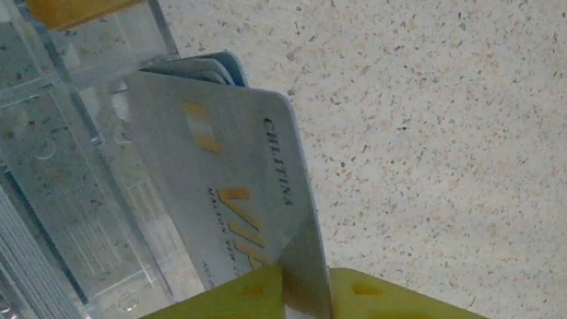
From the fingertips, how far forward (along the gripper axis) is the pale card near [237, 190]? ~0.4 inches
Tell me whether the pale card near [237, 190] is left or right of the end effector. left
